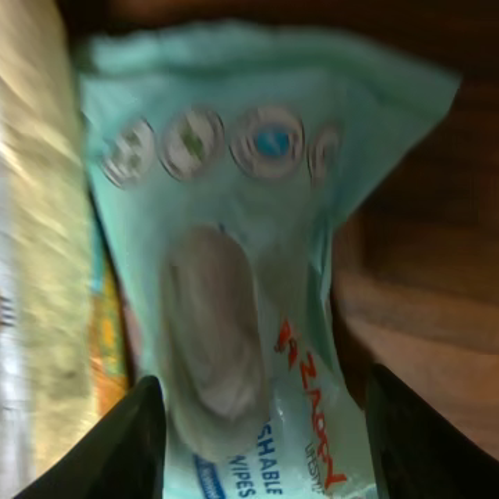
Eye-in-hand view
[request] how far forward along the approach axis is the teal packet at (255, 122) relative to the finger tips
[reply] 1.6 cm
